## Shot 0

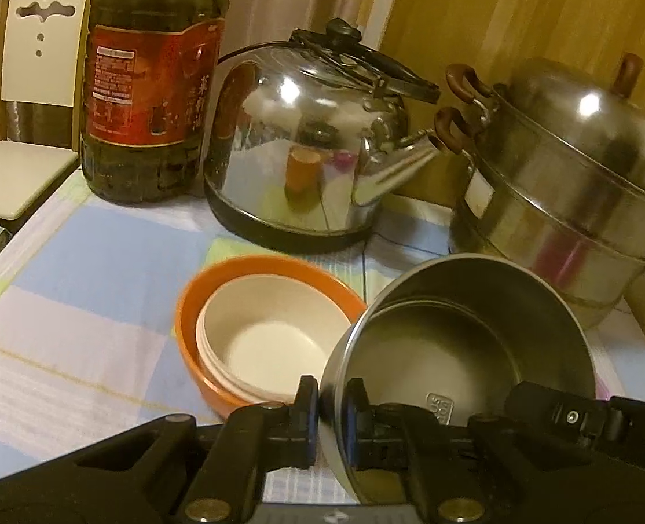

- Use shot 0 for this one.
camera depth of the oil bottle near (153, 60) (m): 0.377
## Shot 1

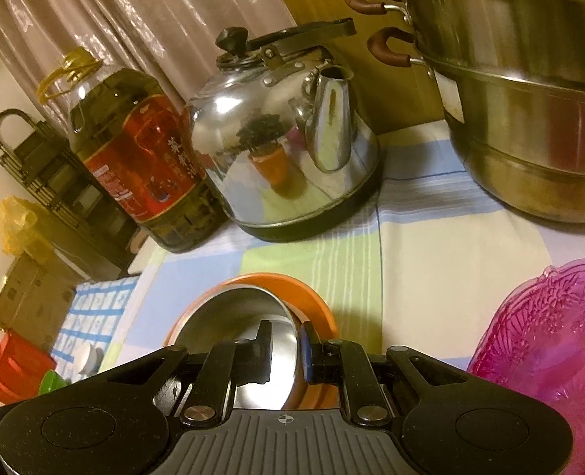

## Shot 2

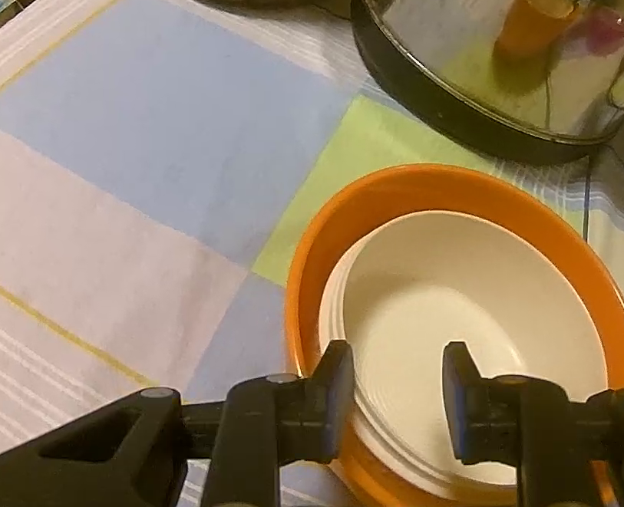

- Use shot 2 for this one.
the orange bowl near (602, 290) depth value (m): 0.224
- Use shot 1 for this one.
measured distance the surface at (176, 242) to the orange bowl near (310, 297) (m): 0.314
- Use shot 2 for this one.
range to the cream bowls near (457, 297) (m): 0.246
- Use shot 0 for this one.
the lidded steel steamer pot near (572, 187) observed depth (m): 0.368
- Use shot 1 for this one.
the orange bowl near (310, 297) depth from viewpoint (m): 0.179
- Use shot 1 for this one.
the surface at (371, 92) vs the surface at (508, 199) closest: surface at (508, 199)
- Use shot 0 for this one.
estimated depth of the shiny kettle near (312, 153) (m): 0.430
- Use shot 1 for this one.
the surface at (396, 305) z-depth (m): 0.241
